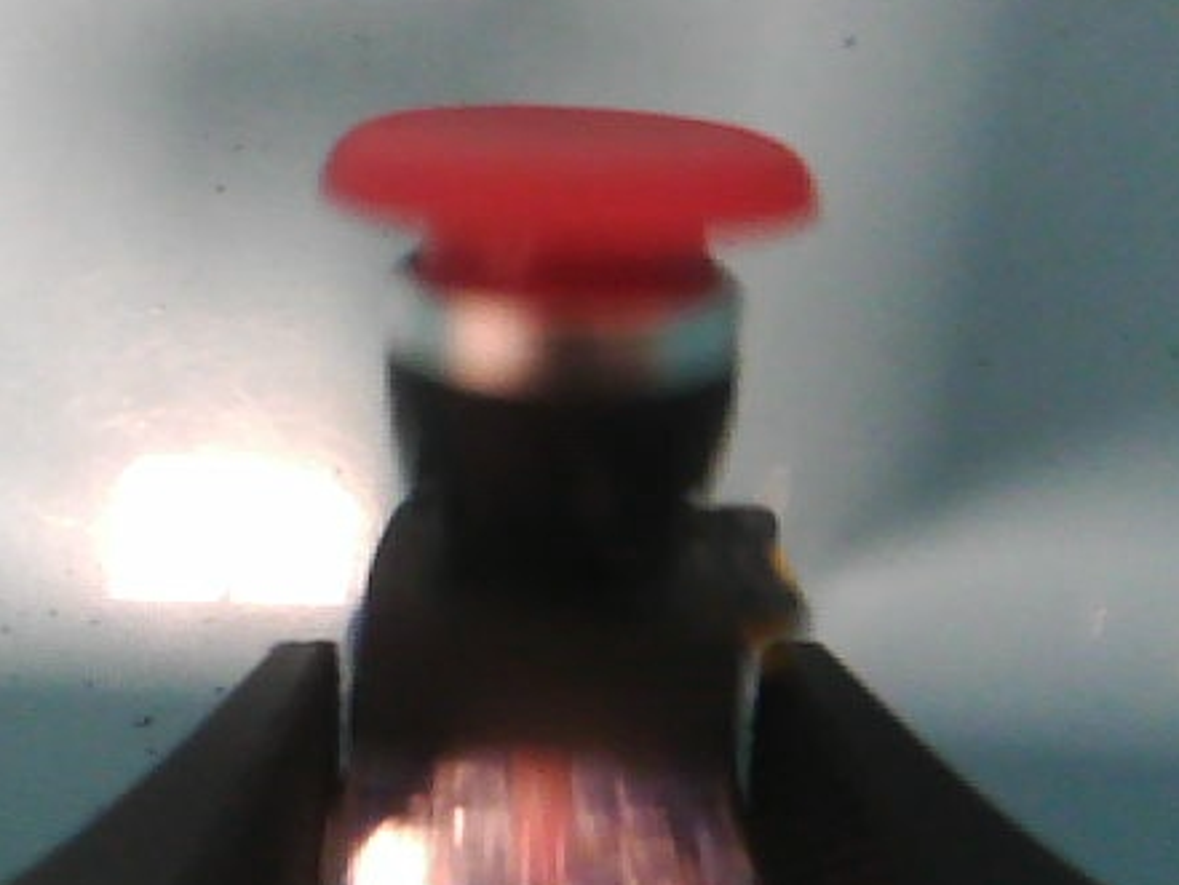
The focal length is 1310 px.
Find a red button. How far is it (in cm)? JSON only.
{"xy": [530, 196], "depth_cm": 9.9}
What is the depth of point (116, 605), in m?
0.16
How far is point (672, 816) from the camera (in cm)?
10.4
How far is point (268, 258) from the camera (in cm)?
14.6
